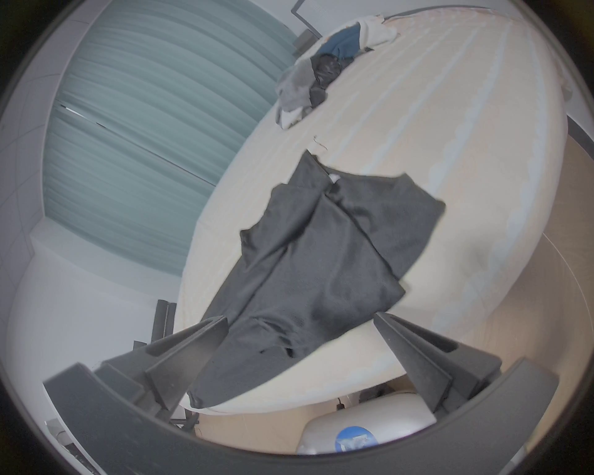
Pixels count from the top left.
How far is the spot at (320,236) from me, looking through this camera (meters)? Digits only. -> 0.165
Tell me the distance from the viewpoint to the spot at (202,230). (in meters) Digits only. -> 0.899
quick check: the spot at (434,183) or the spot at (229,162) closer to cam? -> spot at (434,183)
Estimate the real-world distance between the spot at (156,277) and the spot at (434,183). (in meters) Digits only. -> 2.856
